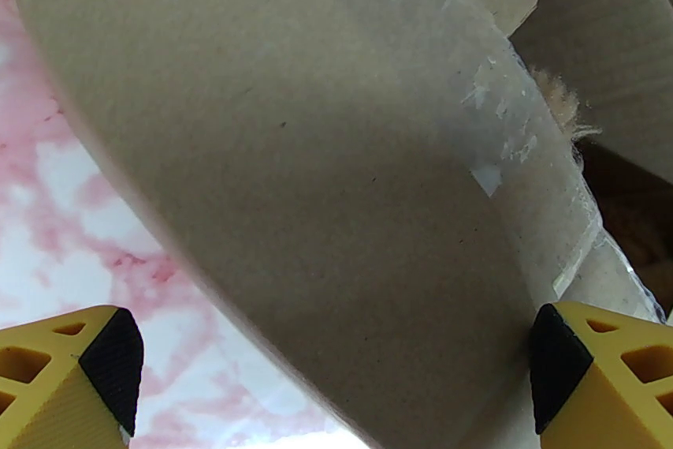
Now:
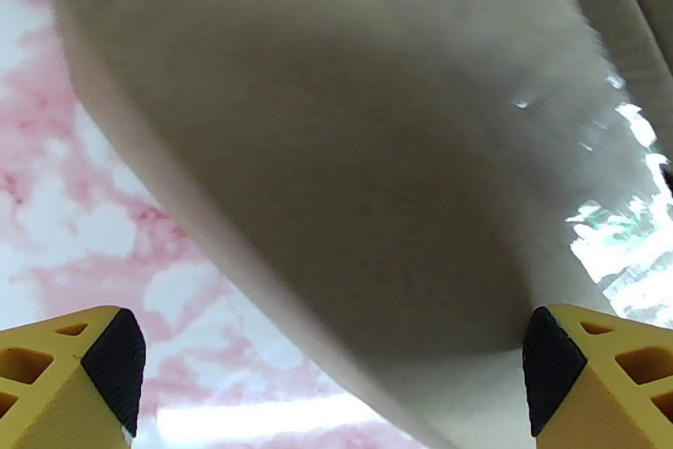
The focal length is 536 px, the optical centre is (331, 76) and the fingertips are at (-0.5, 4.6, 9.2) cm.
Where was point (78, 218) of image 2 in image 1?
[49, 269]
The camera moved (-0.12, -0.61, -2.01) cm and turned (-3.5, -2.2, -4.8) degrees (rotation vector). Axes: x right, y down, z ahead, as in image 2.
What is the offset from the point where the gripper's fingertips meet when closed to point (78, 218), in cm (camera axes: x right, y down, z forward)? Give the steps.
Same point in image 1: (49, 269)
Lens distortion: too large to triangulate
Depth ≈ 21.8 cm
Right of the camera ≈ -11.6 cm
Down from the camera ≈ 6.5 cm
Offset = (right, down, depth) - fingertips = (-11.6, 6.5, 21.8) - (-0.5, 4.6, 9.2) = (-11.1, 1.9, 12.6) cm
If I closed now, would that point be between the fingertips? no
